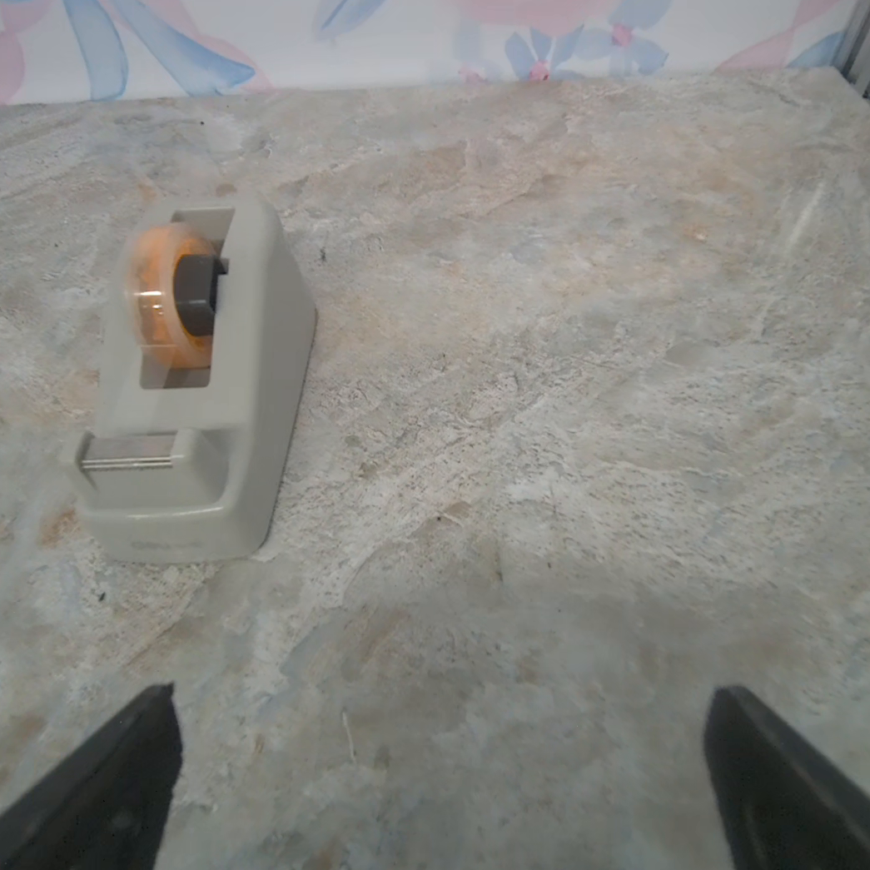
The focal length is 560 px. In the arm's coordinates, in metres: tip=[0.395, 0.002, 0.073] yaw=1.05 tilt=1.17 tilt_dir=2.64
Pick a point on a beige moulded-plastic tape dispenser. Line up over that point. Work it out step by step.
Beige moulded-plastic tape dispenser: pixel (179, 459)
Where the gripper would land: (447, 783)
Error right in the image ≈ -0.070 m
Error up in the image ≈ 0.064 m
Image right, in the arm's axes = (cos(yaw), sin(yaw)) = (cos(1.05), sin(1.05)) = (0.498, 0.867)
Image up, in the arm's axes = (-sin(yaw), cos(yaw)) = (-0.867, 0.498)
Move = error right * image right + error up * image up = -0.070 * (0.498, 0.867) + 0.064 * (-0.867, 0.498) = (-0.090, -0.029) m
Goal = tip + move = (0.395, 0.002) + (-0.090, -0.029) = (0.305, -0.027) m
Length of the move = sqrt((-0.090)^2 + (-0.029)^2) = 0.095 m
Lined up before moving (within 0.02 m)? 0.095 >= 0.02, so no
